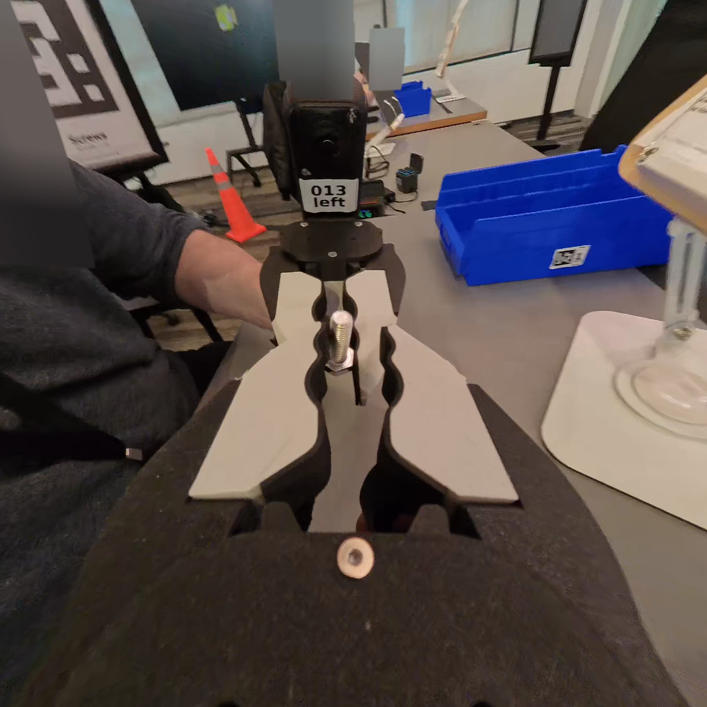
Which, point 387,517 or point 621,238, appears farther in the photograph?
point 621,238

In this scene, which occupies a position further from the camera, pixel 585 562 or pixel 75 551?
pixel 75 551

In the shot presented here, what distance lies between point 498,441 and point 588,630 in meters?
0.04

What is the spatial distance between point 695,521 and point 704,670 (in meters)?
0.08

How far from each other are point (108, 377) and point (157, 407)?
51 millimetres

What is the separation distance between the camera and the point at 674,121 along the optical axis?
236 mm

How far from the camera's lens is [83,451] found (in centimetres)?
21.1

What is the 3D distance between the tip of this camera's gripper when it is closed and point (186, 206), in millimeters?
4756

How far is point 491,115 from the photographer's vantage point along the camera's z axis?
13.411 ft

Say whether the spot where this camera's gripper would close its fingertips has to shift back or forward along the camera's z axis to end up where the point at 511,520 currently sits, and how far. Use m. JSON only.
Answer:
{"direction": "back", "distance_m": 0.084}

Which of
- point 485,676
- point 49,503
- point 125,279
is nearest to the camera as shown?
point 485,676

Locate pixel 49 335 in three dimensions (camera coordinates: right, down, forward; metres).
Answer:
(-0.224, -0.013, 0.218)

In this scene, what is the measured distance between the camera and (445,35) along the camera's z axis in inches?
144.43

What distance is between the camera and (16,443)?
0.589 ft

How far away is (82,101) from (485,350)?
2.601 feet

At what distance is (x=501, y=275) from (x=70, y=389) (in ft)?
1.62

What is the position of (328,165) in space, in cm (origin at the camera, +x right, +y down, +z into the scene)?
(-1.5, -11.6, 18.2)

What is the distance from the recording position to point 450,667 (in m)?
0.04

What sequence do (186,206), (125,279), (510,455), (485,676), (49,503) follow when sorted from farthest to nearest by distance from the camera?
(186,206) > (125,279) > (49,503) > (510,455) > (485,676)

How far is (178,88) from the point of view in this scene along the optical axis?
3.03m

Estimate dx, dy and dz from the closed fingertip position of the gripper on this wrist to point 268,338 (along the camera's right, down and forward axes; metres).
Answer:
(-0.124, -0.011, 0.290)

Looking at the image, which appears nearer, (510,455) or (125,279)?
(510,455)

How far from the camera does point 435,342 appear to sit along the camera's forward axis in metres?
0.37

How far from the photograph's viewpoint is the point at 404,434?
7.6cm

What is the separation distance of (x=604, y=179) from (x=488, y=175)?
0.621 ft

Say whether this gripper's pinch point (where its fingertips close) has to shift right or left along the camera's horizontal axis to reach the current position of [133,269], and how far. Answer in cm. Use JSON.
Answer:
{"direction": "left", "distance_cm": 25.4}

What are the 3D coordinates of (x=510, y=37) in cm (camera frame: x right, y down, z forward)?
(192.1, -385.7, 361.9)
